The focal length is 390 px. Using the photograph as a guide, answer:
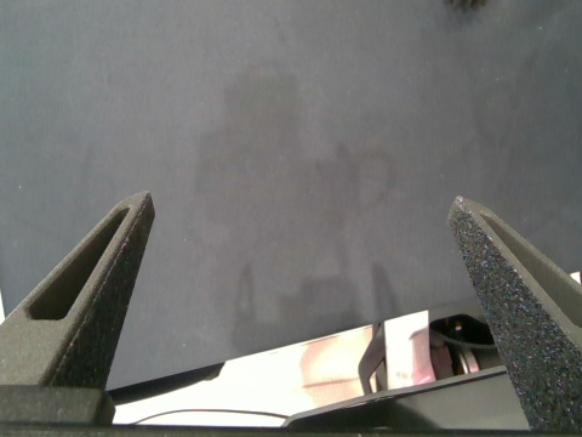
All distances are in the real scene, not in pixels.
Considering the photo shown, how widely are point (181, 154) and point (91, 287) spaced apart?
27.3 cm

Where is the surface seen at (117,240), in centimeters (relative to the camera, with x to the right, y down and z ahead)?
(-4.3, 0.6, 9.4)

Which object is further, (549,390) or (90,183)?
(90,183)

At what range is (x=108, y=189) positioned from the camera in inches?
13.30

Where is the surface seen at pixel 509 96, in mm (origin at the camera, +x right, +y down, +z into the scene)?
(178, -100, 329)

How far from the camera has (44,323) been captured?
7.1 centimetres

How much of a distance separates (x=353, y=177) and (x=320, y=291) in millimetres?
97

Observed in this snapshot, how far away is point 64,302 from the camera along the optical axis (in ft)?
0.268

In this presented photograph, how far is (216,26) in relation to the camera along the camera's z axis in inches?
13.73

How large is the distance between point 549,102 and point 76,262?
1.202ft

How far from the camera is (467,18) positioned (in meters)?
0.337

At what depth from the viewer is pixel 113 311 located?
89 mm

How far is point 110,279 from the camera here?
87 mm

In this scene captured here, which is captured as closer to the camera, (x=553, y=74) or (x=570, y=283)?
(x=570, y=283)

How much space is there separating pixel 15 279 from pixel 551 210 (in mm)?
452

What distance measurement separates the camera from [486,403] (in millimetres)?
319

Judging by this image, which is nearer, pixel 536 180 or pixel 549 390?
pixel 549 390

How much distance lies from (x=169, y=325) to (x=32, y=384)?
0.277 m

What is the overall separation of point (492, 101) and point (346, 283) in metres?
0.191

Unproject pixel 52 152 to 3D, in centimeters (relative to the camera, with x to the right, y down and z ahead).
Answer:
(-21.7, -6.0, 34.4)

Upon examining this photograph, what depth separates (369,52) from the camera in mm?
339
